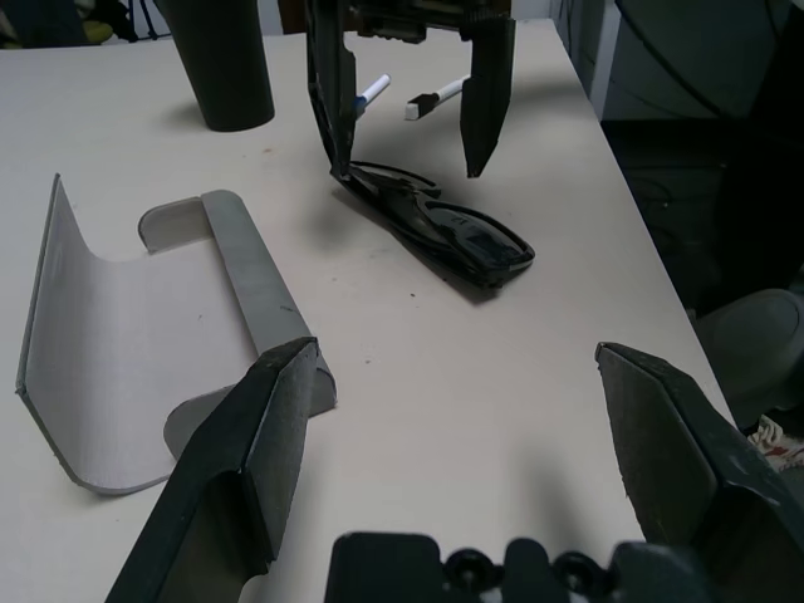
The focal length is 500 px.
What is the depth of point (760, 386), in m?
0.345
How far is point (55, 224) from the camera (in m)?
0.206
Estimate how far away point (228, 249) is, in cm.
22.3
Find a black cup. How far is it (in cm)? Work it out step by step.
Location: (216, 34)
Opposite edges: (184, 67), (264, 54)
Size in the image = sqrt((264 - 184)^2 + (67 - 54)^2) = 81 px
Real size: about 6.2 cm
Depth = focal length * real size / size in the image = 500 * 6.2 / 81 = 38.3 cm
